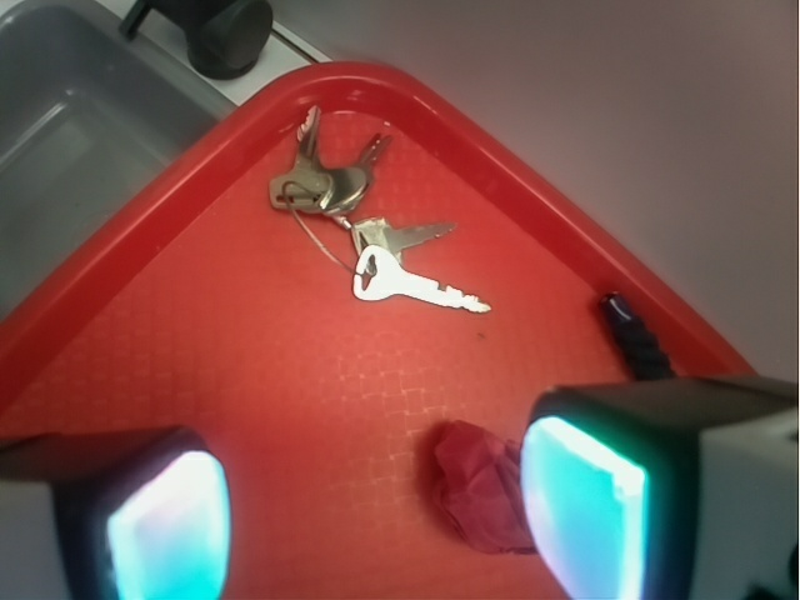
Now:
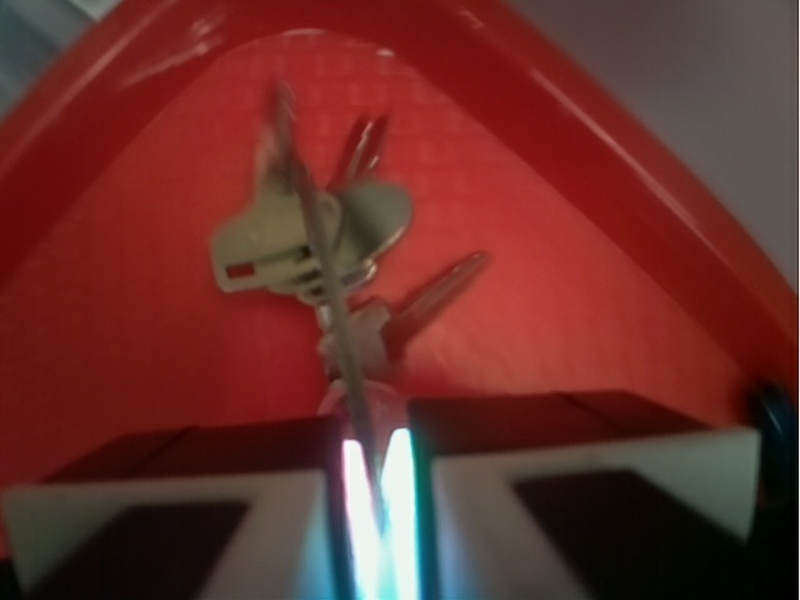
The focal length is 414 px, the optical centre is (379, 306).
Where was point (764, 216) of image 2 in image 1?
[604, 204]
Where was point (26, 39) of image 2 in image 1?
[199, 106]
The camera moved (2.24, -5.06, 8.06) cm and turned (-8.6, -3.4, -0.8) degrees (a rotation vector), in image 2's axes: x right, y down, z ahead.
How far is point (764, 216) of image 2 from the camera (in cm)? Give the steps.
In image 1: (604, 204)
Lens distortion: too large to triangulate
Depth: about 9.0 cm
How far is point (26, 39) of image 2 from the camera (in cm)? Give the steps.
In image 1: (199, 106)
Lens distortion: too large to triangulate
Depth: about 9.6 cm
